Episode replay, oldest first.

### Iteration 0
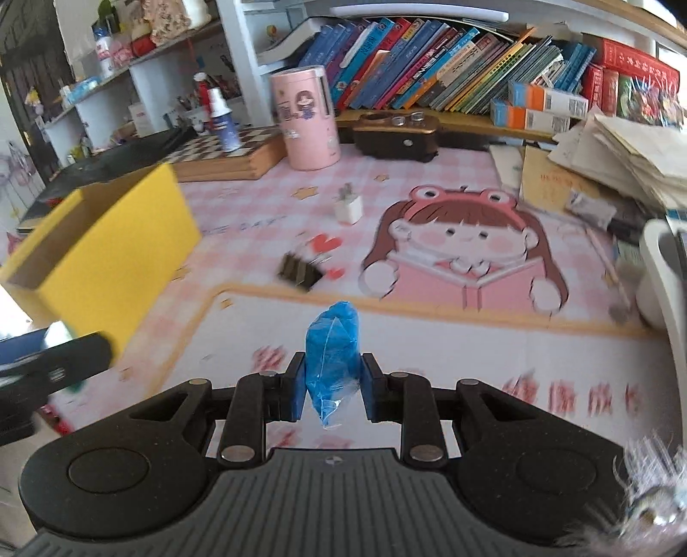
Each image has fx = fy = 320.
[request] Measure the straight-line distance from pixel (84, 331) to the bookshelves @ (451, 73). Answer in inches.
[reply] ~26.4 inches
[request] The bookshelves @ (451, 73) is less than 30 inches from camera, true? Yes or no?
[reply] Yes.

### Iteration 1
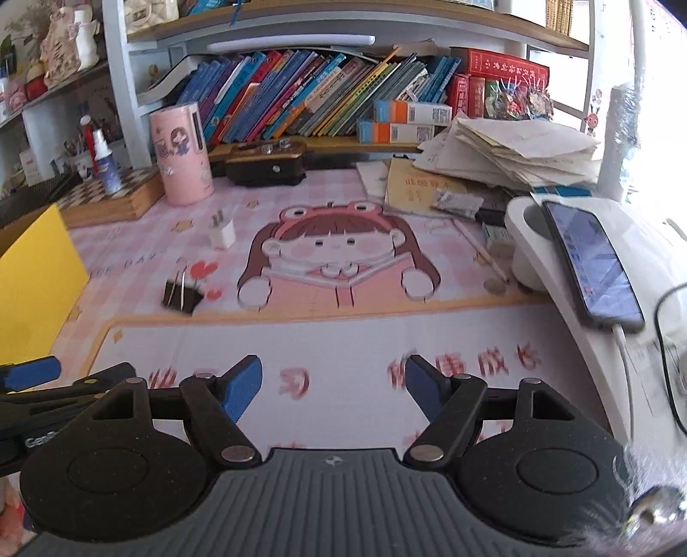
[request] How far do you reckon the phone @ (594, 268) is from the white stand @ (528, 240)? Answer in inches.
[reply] It comes to 2.8 inches.
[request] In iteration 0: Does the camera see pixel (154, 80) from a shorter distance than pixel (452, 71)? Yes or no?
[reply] No.
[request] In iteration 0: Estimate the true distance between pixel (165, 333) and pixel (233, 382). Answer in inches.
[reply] ~4.2 inches
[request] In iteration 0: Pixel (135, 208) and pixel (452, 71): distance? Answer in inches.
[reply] It's about 22.0 inches.
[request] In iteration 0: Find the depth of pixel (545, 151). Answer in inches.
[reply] Depth: 16.3 inches.
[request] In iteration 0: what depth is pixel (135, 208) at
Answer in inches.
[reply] I'd say 11.5 inches.
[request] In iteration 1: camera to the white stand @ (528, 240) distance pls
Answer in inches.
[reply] Roughly 10.1 inches.
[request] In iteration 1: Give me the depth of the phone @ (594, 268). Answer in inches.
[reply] Its depth is about 8.2 inches.
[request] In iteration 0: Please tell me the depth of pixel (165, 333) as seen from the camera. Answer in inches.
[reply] The camera is 11.6 inches from pixel (165, 333).
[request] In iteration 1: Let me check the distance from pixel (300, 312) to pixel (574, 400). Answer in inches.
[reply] It comes to 10.2 inches.
